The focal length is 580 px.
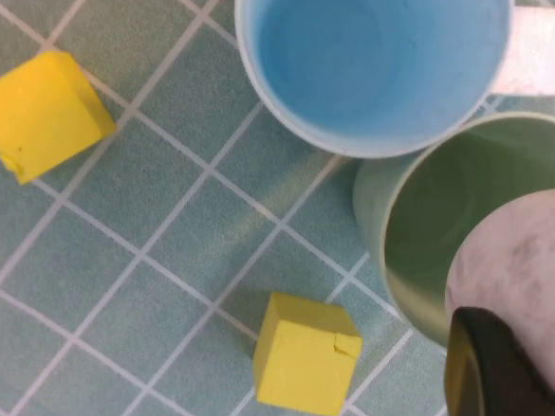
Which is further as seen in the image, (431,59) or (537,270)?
(431,59)

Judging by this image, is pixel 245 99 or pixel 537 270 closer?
pixel 537 270

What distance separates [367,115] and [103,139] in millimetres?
109

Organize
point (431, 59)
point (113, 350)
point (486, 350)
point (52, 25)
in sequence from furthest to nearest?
point (113, 350)
point (52, 25)
point (431, 59)
point (486, 350)

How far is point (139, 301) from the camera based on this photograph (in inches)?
9.98

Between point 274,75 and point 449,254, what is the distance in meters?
0.104

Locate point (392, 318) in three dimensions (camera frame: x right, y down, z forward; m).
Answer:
(0.053, 0.051, 0.265)

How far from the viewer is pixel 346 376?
9.02 inches

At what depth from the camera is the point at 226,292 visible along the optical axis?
256mm

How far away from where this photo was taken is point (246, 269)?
0.255m

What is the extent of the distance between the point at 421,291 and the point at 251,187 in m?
0.084

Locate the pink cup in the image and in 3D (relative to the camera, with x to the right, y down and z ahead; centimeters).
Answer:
(531, 259), at (4.6, 0.9, 10.5)

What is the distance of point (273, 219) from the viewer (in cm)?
25.3

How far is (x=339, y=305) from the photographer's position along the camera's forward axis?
26.2cm

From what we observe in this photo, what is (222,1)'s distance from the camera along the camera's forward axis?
0.238 meters

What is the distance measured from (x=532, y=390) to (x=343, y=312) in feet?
0.568

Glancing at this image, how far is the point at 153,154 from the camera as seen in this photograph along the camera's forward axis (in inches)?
9.61

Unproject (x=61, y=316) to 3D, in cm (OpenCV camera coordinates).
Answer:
(-9.3, 4.7, 25.1)
